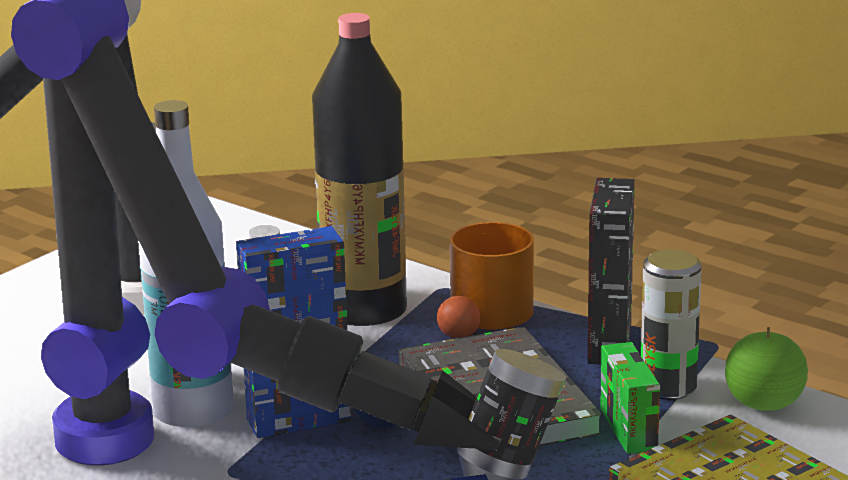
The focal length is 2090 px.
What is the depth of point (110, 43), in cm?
172.9
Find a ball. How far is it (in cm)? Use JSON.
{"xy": [458, 317], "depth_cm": 204.9}
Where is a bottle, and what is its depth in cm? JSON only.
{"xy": [362, 172], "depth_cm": 204.0}
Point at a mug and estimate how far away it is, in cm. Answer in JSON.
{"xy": [494, 272], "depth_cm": 206.7}
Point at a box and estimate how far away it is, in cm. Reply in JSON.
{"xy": [629, 397], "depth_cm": 183.8}
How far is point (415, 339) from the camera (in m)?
2.076
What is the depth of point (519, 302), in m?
2.091
